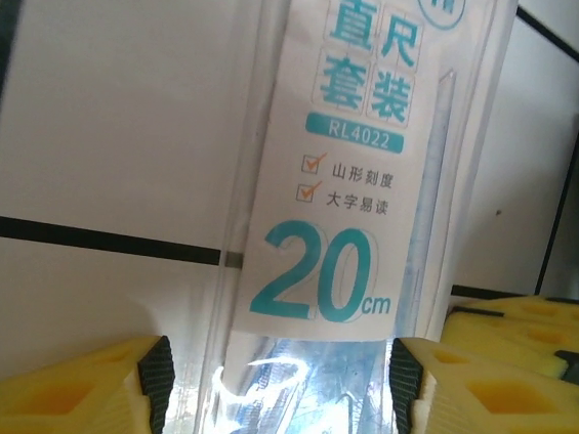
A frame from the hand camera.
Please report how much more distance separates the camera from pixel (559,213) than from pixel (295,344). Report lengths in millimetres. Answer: 60 mm.
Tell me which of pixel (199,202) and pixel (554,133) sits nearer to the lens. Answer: Pixel (199,202).
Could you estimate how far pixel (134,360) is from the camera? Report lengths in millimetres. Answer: 76 mm.
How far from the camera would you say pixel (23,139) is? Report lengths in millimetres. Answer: 75 mm.
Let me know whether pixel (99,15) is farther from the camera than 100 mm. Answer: No.
